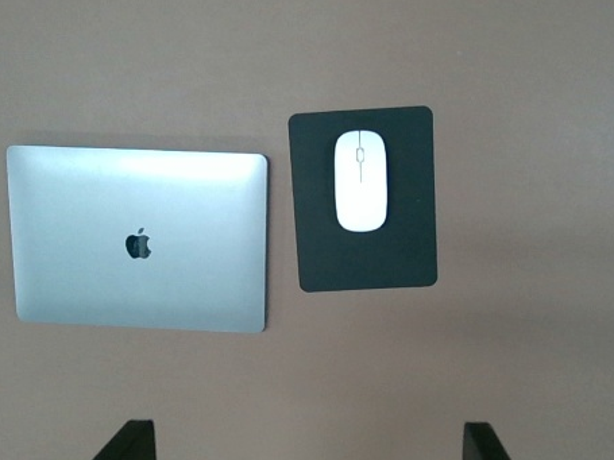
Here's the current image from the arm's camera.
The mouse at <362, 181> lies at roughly 23.0 inches from the camera.
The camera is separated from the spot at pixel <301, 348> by 25.1 inches.
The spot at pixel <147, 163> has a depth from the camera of 24.3 inches.
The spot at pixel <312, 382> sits 25.2 inches from the camera.
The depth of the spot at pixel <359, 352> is 24.8 inches.
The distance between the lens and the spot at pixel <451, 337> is 24.4 inches.
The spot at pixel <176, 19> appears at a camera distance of 23.8 inches.
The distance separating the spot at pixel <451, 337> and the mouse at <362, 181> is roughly 8.6 inches.
